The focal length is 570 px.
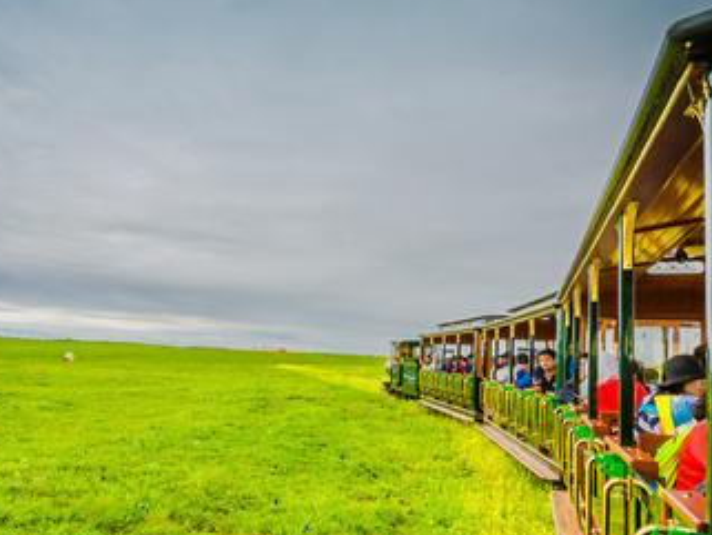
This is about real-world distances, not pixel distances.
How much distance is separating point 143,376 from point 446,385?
26.4m

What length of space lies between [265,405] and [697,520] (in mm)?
20839

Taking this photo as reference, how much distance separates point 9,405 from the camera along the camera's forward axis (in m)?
18.4

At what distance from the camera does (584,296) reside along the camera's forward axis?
8.83 m

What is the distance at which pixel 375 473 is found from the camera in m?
10.8

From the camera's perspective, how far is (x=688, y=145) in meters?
3.53

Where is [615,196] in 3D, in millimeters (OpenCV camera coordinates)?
(1800, -474, 4895)

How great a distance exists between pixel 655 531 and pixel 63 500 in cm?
825

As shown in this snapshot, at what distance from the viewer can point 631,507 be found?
140 inches

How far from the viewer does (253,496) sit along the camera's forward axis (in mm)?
8719

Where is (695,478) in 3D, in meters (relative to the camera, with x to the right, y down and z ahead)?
(1.83, 1.22, 3.66)

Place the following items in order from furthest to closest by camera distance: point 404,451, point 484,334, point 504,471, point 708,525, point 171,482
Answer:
point 484,334
point 404,451
point 504,471
point 171,482
point 708,525

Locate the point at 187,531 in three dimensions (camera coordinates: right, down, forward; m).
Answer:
(-2.21, 3.49, 6.84)

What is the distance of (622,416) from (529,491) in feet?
12.9

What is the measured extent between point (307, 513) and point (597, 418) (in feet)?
12.7

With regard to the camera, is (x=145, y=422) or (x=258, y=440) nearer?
(x=258, y=440)

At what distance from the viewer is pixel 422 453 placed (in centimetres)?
1278

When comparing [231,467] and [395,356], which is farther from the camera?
[395,356]

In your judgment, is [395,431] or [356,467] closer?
[356,467]

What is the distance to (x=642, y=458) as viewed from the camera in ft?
18.0

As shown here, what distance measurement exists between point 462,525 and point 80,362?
174ft

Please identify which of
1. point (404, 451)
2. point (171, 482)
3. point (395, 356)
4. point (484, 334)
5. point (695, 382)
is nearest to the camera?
point (695, 382)

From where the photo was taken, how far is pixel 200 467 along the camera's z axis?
1059cm
